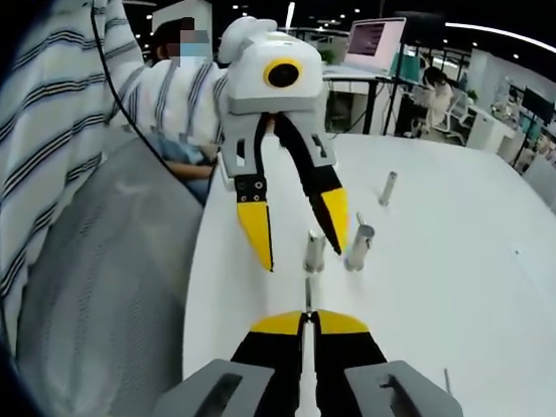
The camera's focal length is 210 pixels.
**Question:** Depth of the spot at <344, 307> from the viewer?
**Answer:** ~210 millimeters

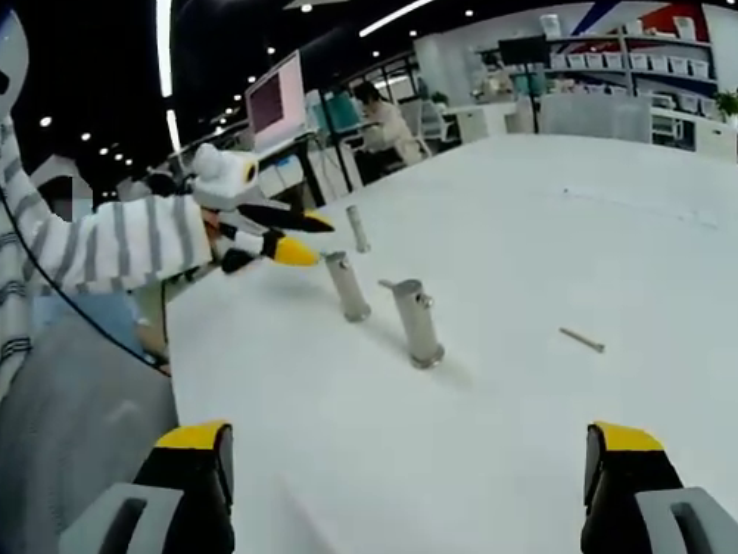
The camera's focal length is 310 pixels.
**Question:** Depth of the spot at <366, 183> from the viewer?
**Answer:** ~2474 millimeters

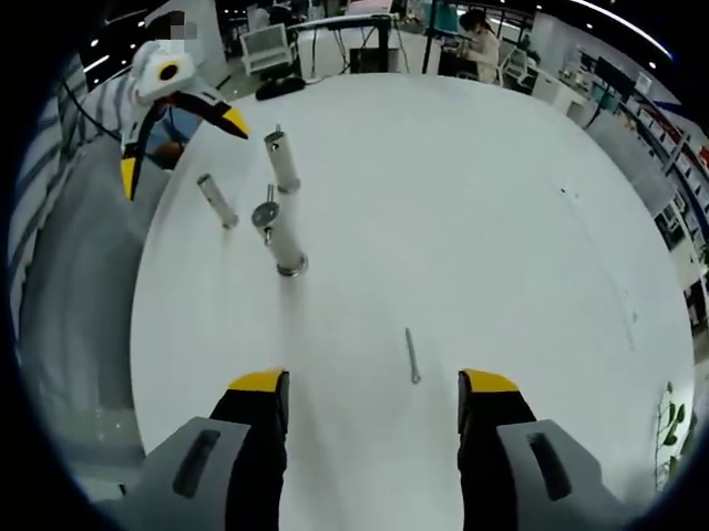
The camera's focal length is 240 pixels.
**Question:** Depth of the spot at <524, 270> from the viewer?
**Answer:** ~184 millimeters

